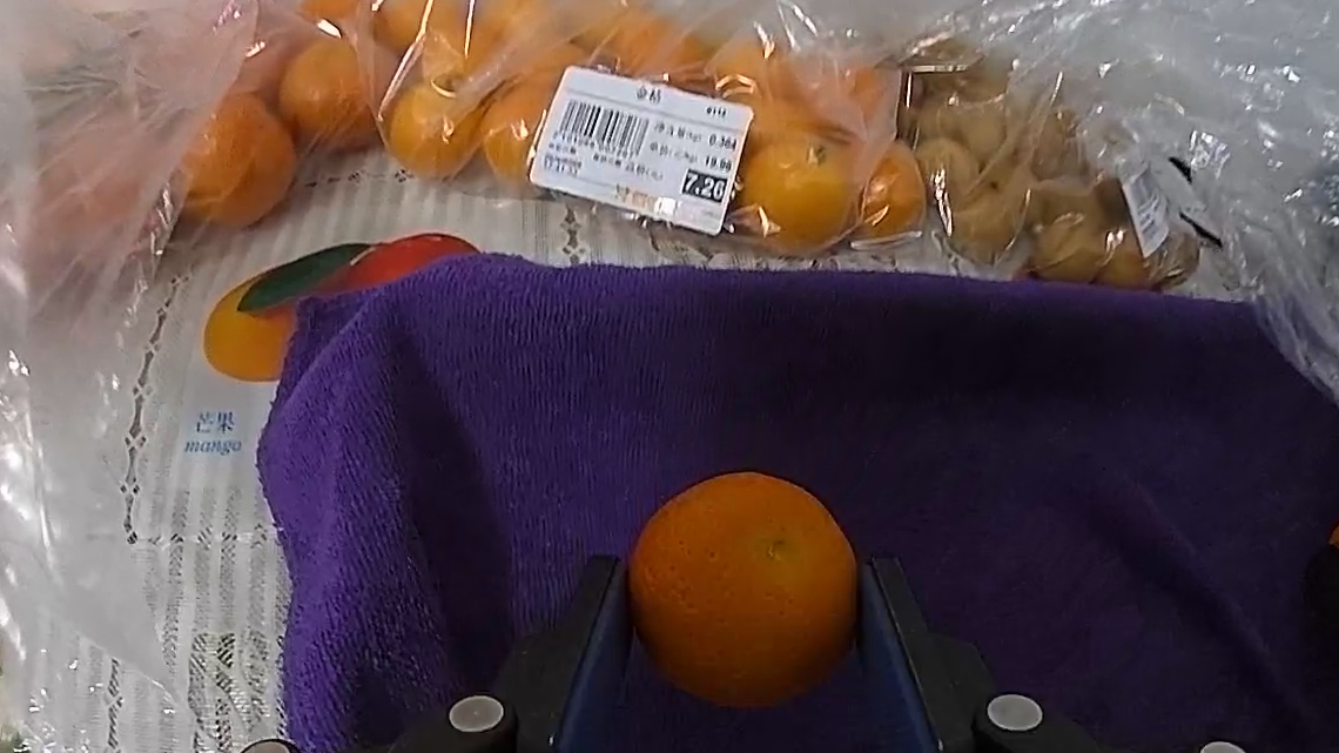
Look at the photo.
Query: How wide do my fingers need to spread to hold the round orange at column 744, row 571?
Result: Approx. 3.5 centimeters.
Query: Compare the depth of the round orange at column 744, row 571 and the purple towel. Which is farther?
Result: The purple towel.
